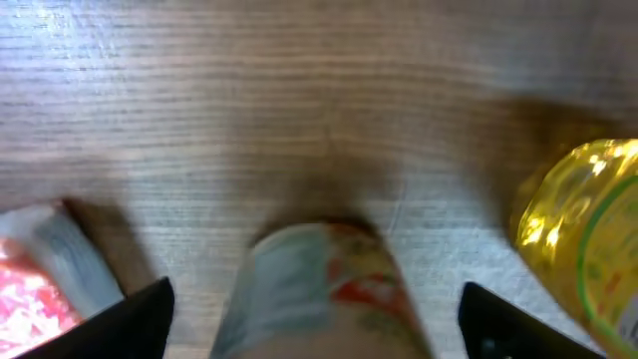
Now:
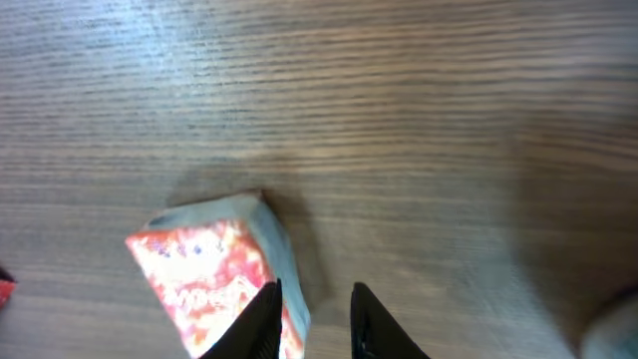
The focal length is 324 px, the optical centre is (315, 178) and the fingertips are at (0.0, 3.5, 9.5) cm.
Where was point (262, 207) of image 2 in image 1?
[61, 221]
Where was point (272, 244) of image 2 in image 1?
[73, 263]
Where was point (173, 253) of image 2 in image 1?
out of view
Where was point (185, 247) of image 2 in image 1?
out of view
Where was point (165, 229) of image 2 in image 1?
out of view
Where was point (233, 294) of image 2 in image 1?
[21, 327]
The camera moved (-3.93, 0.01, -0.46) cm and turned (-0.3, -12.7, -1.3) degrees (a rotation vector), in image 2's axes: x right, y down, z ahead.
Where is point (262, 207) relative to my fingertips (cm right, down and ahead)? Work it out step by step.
Match in image 1: (61, 221)
Lens distortion: small
Without the rotation = (61, 221) rotated by (0.3, 12.7, 1.3) degrees = (161, 210)
Parallax in x = 161 − 262 = -101 px
Pixels from centre = 161 − 315 = -154 px
Depth = (focal length × move right − pixels from centre × move ahead) / parallax = (324 × (-3.93) − (-154) × (-0.46)) / (-101) = (-1273.32 − 70.84) / (-101) = -1344.16 / (-101) = 13.3 cm
Right of the camera = (x − centre x) × depth / focal length = (262 − 315) × 13.3 / 324 = -2.2 cm
Down from the camera = (y − centre y) × depth / focal length = (207 − 178) × 13.3 / 324 = 1.2 cm
From the fingertips = (right, down, depth) − fingertips = (-2.2, 1.2, 13.3) − (0.0, 3.5, 9.5) = (-2.2, -2.3, 3.8) cm
Is that point where the fingertips would close? no
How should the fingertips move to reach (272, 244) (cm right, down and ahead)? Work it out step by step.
Match in image 1: (73, 263)
Lens distortion: small
Without the rotation = (73, 263) rotated by (0.3, 12.7, 1.3) degrees = (169, 247)
Parallax in x = 169 − 272 = -103 px
Pixels from centre = 169 − 315 = -146 px
Depth = (focal length × move right − pixels from centre × move ahead) / parallax = (324 × (-3.93) − (-146) × (-0.46)) / (-103) = (-1273.32 − 67.16) / (-103) = -1340.48 / (-103) = 13.0 cm
Right of the camera = (x − centre x) × depth / focal length = (272 − 315) × 13.0 / 324 = -1.7 cm
Down from the camera = (y − centre y) × depth / focal length = (244 − 178) × 13.0 / 324 = 2.6 cm
From the fingertips = (right, down, depth) − fingertips = (-1.7, 2.6, 13.0) − (0.0, 3.5, 9.5) = (-1.7, -0.9, 3.5) cm
Is that point where the fingertips would close? no
